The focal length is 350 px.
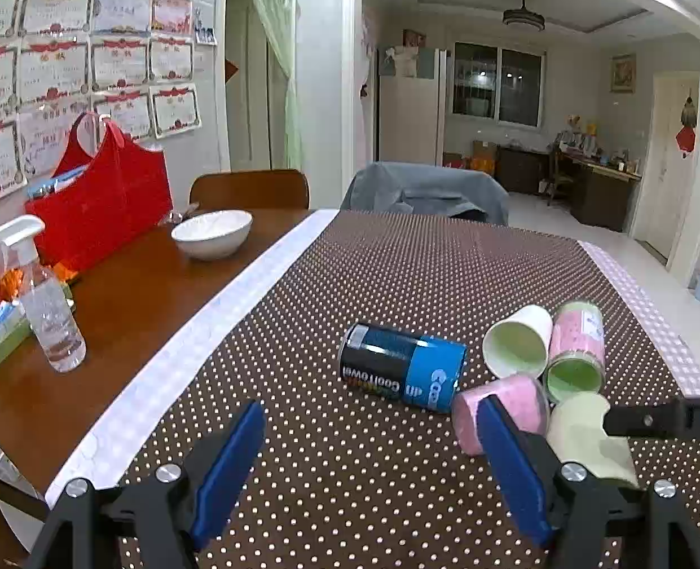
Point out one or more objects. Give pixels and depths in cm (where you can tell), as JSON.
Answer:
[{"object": "white bowl", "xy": [212, 233]}, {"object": "pink cup", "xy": [520, 402], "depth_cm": 24.0}, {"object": "red bag", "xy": [101, 205], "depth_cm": 64.8}, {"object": "spray bottle", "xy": [46, 301]}]

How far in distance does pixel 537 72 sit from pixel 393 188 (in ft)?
14.797

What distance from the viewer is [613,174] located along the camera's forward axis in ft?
9.510

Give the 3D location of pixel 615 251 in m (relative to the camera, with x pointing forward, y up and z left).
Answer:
(2.591, 0.368, -2.503)

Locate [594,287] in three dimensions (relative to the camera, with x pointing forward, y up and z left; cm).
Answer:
(51.1, 0.2, -43.4)

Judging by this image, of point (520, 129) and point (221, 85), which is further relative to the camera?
point (520, 129)

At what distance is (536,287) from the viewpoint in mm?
511

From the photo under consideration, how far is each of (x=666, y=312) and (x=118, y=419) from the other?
2885mm

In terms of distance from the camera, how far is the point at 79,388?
0.319 m

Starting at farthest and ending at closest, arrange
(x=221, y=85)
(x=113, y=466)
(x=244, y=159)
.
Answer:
(x=244, y=159) → (x=221, y=85) → (x=113, y=466)

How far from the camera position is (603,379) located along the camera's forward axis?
0.258m

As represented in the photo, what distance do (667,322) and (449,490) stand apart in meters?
0.517

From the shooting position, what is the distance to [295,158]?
2.298m

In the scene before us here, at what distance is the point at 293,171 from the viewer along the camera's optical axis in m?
1.020

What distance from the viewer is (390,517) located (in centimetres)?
20.9

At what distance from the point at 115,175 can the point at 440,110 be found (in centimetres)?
346.6

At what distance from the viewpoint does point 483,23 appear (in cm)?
353.6

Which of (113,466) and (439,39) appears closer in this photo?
(113,466)
